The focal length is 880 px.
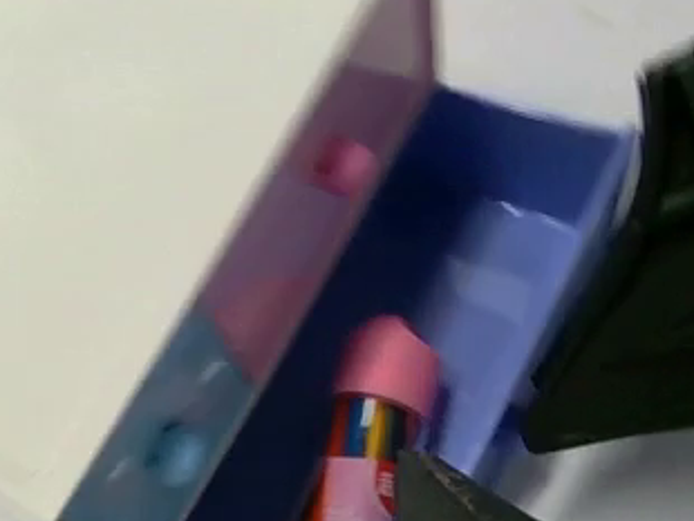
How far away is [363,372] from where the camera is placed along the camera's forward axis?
0.35 meters

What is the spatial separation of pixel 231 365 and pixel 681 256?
13.3 centimetres

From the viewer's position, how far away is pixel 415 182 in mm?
446

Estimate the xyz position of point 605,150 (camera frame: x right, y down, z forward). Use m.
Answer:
(0.098, -0.041, 0.368)

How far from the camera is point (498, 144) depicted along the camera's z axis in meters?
0.40

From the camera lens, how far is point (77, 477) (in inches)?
8.83

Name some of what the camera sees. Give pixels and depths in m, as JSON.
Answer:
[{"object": "white drawer box", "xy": [50, 162], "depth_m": 0.280}]

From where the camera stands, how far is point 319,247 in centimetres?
31.4

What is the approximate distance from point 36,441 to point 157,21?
0.495 ft

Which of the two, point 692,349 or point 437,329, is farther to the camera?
point 437,329

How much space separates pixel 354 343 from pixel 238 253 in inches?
4.50

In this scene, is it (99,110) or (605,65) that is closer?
(99,110)

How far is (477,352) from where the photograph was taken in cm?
39.9

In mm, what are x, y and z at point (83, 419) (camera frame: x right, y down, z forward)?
(-72, 43, 233)

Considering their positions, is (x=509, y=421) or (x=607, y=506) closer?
(x=509, y=421)

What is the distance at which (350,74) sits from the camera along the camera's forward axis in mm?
295

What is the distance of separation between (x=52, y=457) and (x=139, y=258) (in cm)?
6.4

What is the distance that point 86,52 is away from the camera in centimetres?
30.2
